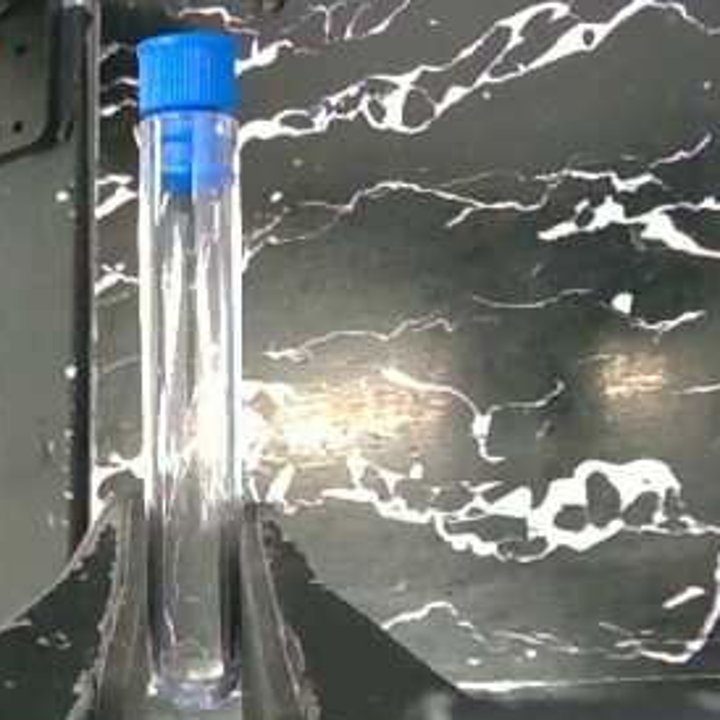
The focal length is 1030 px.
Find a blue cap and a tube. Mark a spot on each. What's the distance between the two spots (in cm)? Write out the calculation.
Blue cap: at (185, 69), depth ≈ 12.7 cm
Tube: at (190, 177), depth ≈ 12.7 cm
Gap in the image plane ≈ 1.3 cm
Depth gap = 12.7 − 12.7 = 0.0 cm
Total distance = √(gap in the image plane² + depth gap²) = √(1.3² + 0.0²) = 1.3 cm
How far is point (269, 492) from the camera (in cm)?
35.9
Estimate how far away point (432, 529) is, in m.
0.329
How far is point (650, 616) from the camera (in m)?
0.293
